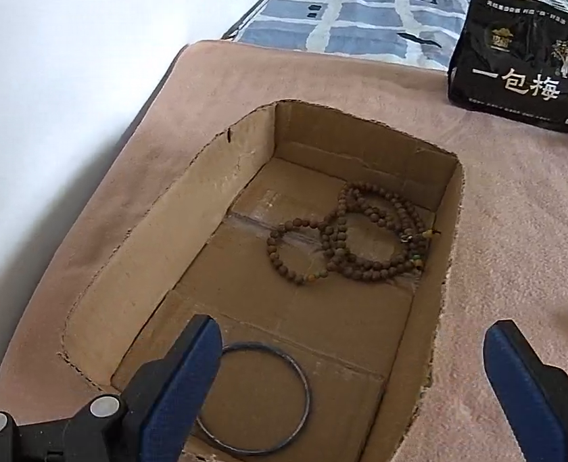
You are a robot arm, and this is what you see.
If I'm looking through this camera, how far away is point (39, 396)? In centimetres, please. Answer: The depth is 23.0 centimetres.
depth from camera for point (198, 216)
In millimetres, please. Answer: Approximately 297 millimetres.
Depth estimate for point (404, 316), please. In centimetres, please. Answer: That's 27.0 centimetres.
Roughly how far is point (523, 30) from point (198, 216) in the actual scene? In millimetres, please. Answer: I'd say 398 millimetres.
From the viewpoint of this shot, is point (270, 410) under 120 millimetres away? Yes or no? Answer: no
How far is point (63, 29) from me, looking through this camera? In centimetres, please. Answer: That's 28.5 centimetres.
